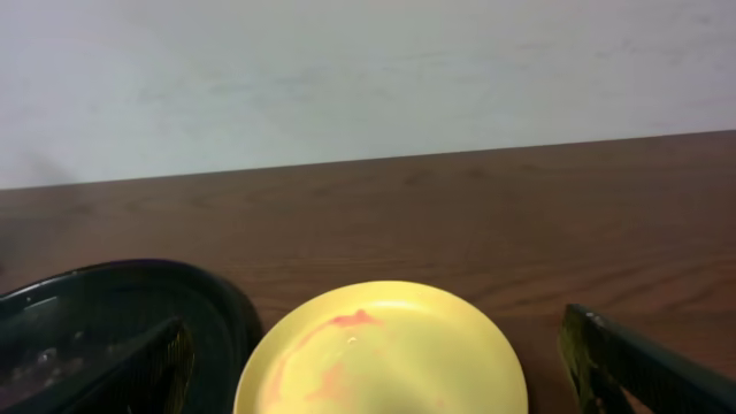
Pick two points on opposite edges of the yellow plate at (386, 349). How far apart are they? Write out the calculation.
Actual size: about 18.3 cm
Opposite edges: (257, 347), (511, 347)
Size in pixels = 511 - 257 = 254 px
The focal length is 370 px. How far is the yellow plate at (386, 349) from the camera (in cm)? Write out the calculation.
Distance = focal length * actual size / size in pixels = 370 * 18.3 / 254 = 26.7 cm
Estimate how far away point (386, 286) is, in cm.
32.4
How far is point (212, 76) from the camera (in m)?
0.564
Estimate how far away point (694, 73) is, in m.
0.540
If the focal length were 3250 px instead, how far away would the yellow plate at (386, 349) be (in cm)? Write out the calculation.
Distance = focal length * actual size / size in pixels = 3250 * 18.3 / 254 = 234.2 cm
